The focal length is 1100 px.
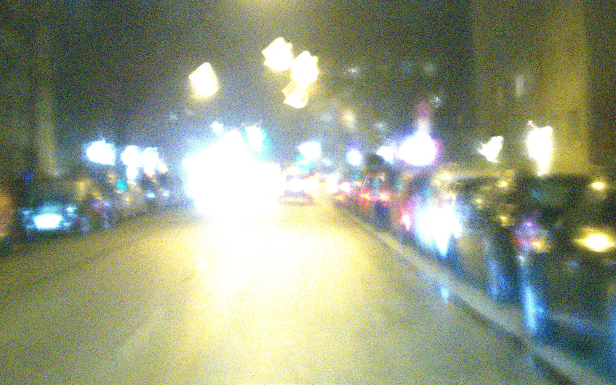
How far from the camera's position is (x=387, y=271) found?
650 inches

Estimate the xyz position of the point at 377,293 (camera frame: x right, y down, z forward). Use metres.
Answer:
(0.89, 1.29, 13.64)

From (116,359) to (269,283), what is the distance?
19.9 ft

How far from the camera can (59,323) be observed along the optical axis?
35.5 feet

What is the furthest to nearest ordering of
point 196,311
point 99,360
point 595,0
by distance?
point 595,0, point 196,311, point 99,360

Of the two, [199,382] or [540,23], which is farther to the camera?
[540,23]

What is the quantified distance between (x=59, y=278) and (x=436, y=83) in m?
25.2

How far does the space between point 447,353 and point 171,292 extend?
17.3 ft

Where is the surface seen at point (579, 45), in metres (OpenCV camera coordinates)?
(10.42, -5.40, 41.85)

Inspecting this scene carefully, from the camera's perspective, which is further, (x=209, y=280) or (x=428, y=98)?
(x=428, y=98)

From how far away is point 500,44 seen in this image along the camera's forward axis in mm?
67011

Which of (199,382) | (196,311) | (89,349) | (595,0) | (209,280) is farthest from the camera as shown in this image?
(595,0)

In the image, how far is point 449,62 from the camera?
38663 mm

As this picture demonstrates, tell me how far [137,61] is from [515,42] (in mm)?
21921

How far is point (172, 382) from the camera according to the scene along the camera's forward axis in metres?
7.94

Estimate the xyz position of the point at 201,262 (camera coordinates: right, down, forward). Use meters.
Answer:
(-1.68, 1.17, 17.59)

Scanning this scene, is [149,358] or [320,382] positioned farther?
[149,358]

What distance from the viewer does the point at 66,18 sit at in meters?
41.1

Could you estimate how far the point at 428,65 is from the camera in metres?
38.8

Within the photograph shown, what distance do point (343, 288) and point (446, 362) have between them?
532 centimetres

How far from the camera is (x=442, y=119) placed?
127ft

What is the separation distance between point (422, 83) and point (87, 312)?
2861 centimetres

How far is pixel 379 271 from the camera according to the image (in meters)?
16.4
